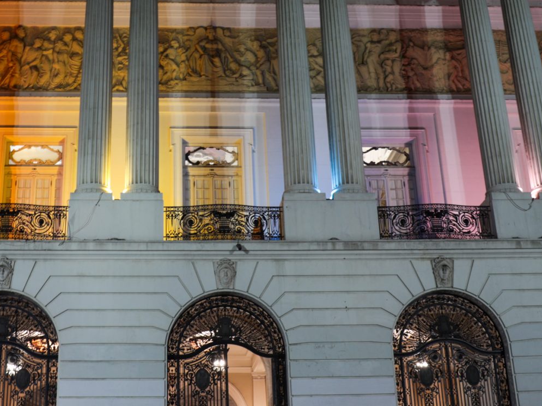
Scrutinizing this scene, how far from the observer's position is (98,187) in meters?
16.7

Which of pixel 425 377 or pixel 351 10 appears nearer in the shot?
pixel 425 377

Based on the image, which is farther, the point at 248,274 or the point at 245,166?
the point at 245,166

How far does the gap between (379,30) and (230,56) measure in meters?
3.74

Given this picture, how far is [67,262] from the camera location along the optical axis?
629 inches

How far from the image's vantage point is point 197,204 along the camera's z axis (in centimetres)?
2046

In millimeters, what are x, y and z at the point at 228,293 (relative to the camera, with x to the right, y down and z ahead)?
(-752, 1535, 16195)

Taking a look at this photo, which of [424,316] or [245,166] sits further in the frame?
[245,166]

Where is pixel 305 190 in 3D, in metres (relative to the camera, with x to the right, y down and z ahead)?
(0.62, -0.24, 17.14)

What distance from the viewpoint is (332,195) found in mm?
17552

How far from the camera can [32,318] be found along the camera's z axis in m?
16.0

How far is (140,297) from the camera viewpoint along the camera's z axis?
1594 cm

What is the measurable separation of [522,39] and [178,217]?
26.2 feet

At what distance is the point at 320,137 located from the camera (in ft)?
72.1

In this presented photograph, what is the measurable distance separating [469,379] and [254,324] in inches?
149

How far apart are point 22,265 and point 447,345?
24.7ft

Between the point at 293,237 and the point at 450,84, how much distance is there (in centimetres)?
749

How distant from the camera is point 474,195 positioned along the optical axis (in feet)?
71.3

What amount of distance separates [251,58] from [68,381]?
31.6 feet

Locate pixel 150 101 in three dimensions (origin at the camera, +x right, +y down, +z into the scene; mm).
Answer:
(-2327, -1959, 17649)

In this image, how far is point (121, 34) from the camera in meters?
21.3
